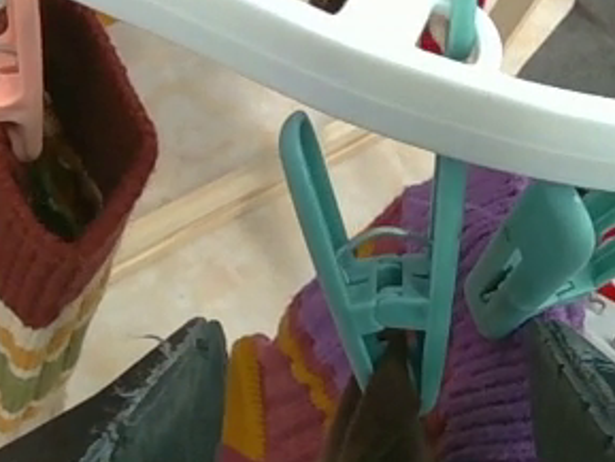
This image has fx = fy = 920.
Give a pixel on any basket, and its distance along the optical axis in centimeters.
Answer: I can't see the basket here.
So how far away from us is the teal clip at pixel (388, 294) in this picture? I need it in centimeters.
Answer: That's 17.3 cm.
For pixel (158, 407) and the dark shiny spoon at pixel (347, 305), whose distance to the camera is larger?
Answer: I don't see the dark shiny spoon anywhere in the frame.
